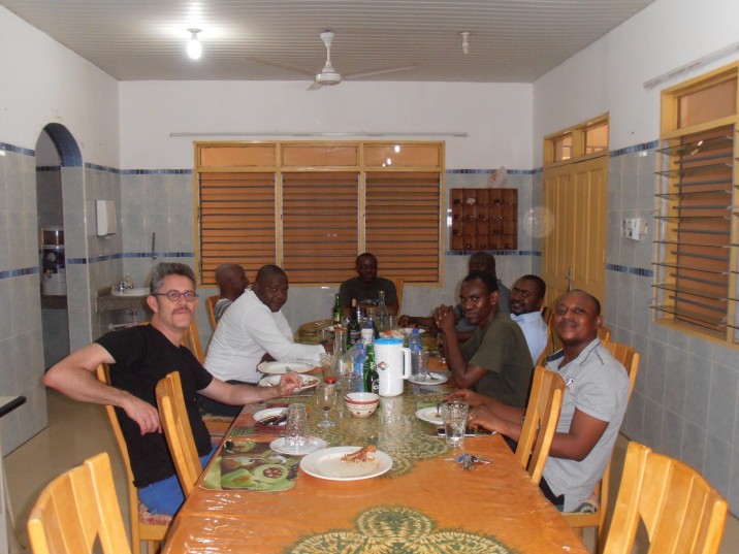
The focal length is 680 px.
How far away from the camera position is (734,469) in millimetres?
3572

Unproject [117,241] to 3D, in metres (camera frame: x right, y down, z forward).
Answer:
(-2.53, -0.35, 6.79)

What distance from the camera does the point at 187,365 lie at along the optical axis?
8.69 feet

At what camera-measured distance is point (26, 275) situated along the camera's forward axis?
489 cm

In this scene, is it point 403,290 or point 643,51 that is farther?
point 403,290

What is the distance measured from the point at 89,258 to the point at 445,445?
475 cm

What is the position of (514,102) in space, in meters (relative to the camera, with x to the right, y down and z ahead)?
(1.50, -1.80, 7.01)

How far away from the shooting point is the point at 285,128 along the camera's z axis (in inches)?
272

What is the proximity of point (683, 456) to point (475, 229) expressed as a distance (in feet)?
11.1

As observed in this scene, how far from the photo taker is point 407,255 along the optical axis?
281 inches

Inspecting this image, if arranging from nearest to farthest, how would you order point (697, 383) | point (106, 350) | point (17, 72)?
point (106, 350), point (697, 383), point (17, 72)

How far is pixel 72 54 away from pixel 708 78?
4.89 meters

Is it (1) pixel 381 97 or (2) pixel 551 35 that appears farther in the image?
(1) pixel 381 97

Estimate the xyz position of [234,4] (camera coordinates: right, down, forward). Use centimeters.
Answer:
(-90, -182, 453)

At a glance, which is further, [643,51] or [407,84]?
[407,84]

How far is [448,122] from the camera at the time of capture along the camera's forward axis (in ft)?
22.9

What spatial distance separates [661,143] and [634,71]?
2.40 ft

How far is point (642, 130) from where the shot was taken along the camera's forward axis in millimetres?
4680

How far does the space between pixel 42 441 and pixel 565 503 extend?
389cm

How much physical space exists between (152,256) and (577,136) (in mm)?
4320

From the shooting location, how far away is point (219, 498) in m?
1.82

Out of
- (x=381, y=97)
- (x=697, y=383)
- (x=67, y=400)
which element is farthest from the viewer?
(x=381, y=97)

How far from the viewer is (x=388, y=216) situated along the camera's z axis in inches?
279
